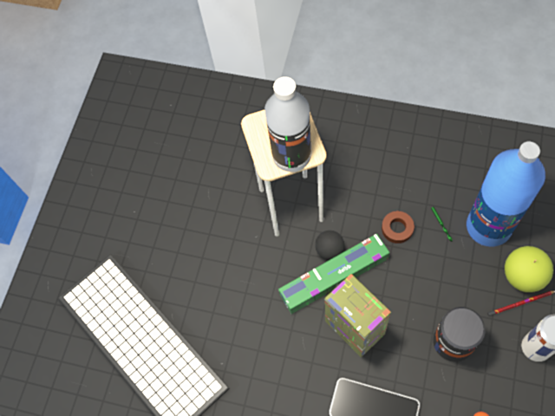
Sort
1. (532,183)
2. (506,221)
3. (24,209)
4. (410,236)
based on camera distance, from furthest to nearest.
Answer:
1. (24,209)
2. (410,236)
3. (506,221)
4. (532,183)

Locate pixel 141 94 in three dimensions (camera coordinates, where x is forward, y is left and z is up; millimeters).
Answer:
(1580, 299, 251)

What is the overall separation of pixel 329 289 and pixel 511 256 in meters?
0.34

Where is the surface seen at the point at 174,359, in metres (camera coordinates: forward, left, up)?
(1.321, 0.189, -0.279)

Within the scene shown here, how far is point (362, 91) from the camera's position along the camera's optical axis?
251.5 centimetres

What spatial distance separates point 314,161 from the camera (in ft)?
3.86

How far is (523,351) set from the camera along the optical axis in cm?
129.5

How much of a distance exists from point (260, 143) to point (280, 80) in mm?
209

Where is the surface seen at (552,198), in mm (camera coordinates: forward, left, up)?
(1415, -543, 18)

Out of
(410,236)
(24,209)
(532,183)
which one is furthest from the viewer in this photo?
(24,209)

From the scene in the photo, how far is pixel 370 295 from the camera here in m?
1.20

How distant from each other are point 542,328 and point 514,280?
137 millimetres

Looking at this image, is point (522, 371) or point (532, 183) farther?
point (522, 371)

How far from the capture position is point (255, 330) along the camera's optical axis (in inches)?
53.14

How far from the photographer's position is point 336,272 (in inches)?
52.98

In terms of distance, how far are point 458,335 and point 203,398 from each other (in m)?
0.46

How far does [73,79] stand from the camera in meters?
2.62

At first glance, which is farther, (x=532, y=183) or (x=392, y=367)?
(x=392, y=367)

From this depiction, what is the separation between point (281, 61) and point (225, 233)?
1.22 metres

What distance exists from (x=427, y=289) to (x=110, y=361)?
61.3cm

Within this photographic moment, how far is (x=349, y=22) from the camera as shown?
2636 mm

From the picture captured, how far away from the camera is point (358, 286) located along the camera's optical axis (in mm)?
1209

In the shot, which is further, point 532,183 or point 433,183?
point 433,183
